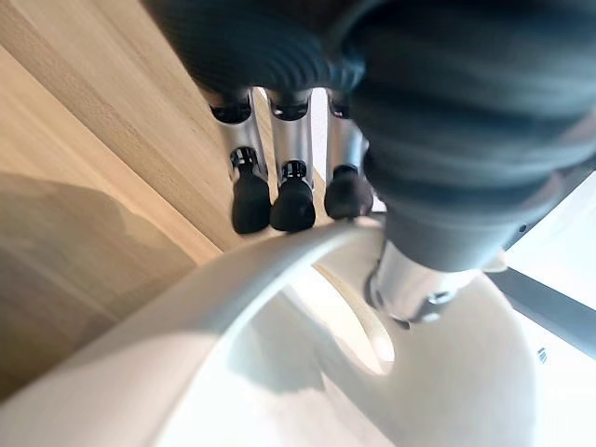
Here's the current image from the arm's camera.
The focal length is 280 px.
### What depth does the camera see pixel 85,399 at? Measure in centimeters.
6.2

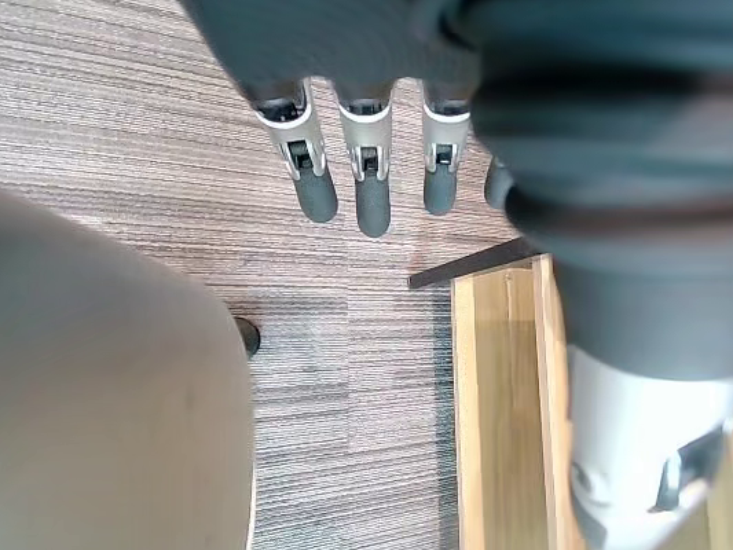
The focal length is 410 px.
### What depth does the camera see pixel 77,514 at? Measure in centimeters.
8.4

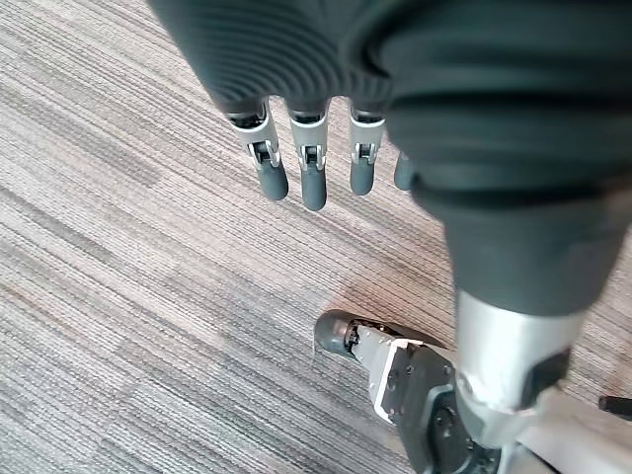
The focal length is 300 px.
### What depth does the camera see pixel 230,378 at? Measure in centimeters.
44.3

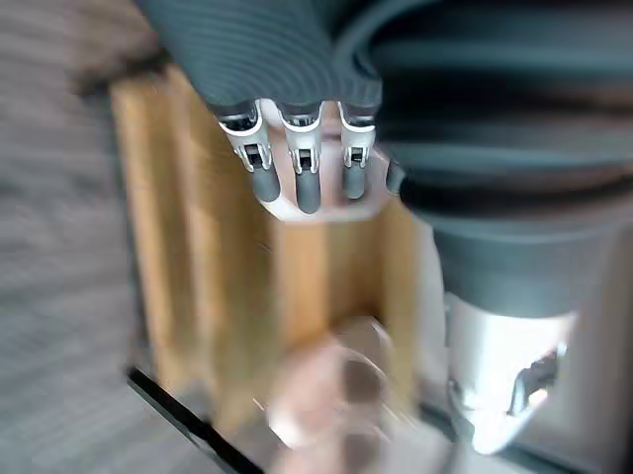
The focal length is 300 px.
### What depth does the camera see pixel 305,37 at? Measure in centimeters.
4.8

